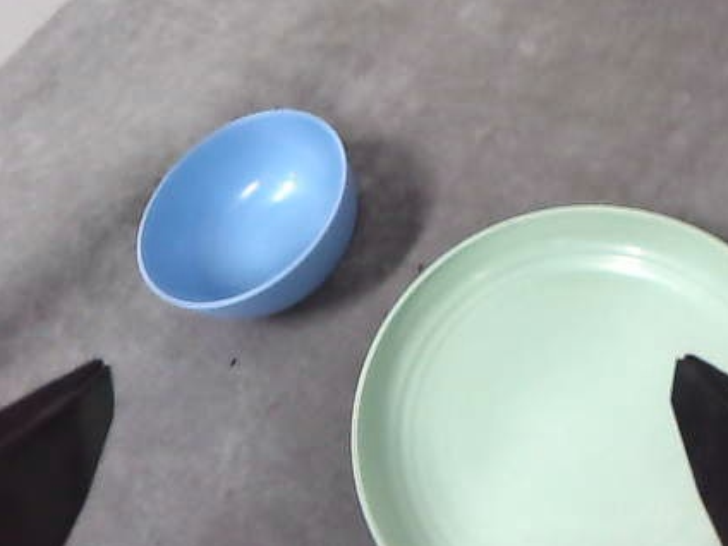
finger-to-bowl at pixel (246, 215) gap	38.7 centimeters
move to the plate at pixel (586, 414) in tool frame	8.6 centimeters right / 14.4 centimeters down / 18.3 centimeters forward
